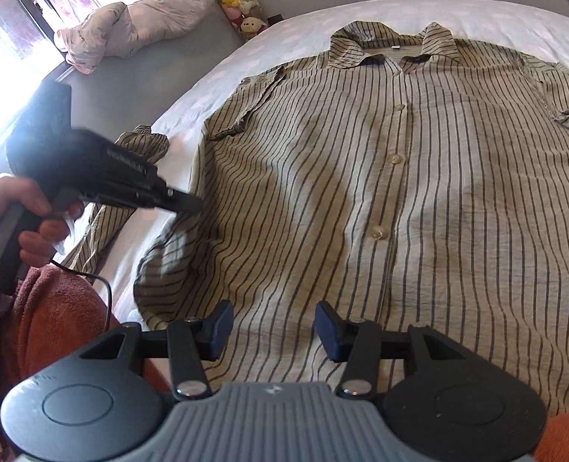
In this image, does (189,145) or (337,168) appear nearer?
(337,168)

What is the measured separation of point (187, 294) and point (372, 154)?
9.60 inches

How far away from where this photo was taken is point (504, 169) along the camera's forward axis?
0.672ft

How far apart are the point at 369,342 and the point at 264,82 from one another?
1.807ft

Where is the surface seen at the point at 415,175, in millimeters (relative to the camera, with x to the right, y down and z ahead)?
(125, -54, 248)

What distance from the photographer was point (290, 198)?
0.296m

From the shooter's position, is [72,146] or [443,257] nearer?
[72,146]

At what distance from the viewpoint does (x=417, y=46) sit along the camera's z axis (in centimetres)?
41.6

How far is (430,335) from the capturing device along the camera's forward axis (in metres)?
0.079

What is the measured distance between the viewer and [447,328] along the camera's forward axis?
156 millimetres

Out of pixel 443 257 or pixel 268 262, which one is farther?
pixel 268 262

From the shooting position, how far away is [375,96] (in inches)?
13.59

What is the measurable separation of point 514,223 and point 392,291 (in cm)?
12.1

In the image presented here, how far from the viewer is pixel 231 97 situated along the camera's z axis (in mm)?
511

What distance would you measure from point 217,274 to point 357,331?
0.695 ft

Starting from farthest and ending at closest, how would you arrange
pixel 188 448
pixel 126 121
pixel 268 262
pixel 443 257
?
pixel 126 121 > pixel 268 262 > pixel 443 257 > pixel 188 448

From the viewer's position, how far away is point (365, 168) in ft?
0.910

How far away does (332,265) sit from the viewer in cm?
23.1

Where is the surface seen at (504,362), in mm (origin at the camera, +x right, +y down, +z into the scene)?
(135, 77, 119)

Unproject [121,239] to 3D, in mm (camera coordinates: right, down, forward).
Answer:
(-279, 11, 430)

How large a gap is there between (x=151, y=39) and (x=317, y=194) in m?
1.584

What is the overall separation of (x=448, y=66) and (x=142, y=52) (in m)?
1.629

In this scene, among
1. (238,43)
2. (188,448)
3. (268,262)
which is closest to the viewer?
(188,448)
